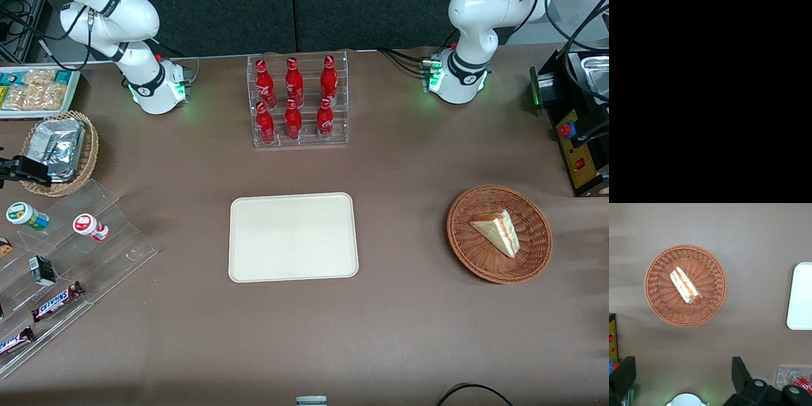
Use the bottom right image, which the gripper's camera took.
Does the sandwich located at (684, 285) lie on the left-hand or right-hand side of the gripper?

left

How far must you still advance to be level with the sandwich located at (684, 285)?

39.2 cm

